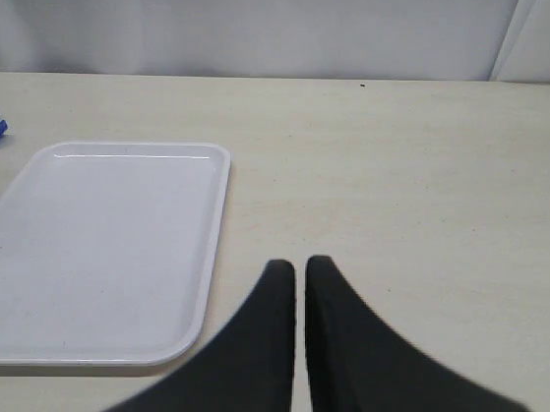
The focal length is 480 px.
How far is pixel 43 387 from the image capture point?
29.3 cm

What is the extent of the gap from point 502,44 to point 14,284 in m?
0.628

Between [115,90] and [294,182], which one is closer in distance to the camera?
[294,182]

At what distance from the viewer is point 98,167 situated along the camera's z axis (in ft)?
1.576

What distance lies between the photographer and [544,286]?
0.370 meters

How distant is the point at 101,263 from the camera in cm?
37.8

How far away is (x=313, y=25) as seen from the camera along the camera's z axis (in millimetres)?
633

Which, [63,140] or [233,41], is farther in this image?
[233,41]

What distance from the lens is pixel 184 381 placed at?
66 millimetres

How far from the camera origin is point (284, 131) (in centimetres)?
54.9

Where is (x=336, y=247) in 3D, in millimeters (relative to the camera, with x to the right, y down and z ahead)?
(50, 33, 396)

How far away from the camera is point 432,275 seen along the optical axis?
373mm

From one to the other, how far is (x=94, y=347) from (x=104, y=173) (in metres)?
0.204

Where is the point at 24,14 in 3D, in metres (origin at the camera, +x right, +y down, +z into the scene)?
(-0.330, -0.253, 0.636)

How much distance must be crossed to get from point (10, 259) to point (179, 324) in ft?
0.498

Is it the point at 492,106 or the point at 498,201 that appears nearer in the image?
the point at 498,201

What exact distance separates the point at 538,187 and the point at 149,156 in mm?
386

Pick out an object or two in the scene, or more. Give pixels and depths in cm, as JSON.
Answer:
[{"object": "tray", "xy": [93, 260], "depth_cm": 37.9}]
